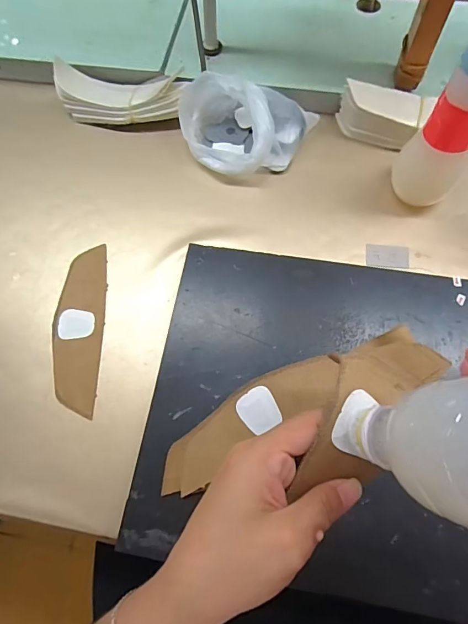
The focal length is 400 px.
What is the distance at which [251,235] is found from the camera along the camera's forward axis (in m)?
0.47

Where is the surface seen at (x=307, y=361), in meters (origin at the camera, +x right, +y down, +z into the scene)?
(0.064, 0.043, 0.349)

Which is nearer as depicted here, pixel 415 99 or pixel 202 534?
pixel 202 534

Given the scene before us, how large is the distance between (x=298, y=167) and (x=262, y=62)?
16.1cm

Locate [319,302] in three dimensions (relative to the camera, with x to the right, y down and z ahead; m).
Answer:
(0.089, -0.009, 0.417)

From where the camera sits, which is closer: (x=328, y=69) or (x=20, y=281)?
(x=20, y=281)

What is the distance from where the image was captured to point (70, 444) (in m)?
0.40

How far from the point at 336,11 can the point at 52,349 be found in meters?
0.60

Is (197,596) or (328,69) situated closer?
(197,596)

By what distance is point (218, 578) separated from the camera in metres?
0.19

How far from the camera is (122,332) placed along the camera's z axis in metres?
0.44

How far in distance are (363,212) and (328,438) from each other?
0.34 metres

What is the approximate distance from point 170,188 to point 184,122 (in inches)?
3.15

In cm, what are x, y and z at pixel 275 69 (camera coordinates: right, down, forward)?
(5.5, -32.0, 53.2)

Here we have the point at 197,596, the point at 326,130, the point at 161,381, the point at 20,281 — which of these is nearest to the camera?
the point at 197,596

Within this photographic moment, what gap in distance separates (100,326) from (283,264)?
21.0cm

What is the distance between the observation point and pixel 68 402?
409 mm

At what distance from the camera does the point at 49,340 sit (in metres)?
0.43

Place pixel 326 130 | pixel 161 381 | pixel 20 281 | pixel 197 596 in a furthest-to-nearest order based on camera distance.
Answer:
pixel 326 130 > pixel 20 281 > pixel 161 381 > pixel 197 596

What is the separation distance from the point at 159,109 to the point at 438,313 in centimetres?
40.7

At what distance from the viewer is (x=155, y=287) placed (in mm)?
452

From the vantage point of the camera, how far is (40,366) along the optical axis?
42.5cm

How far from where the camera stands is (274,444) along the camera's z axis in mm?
211
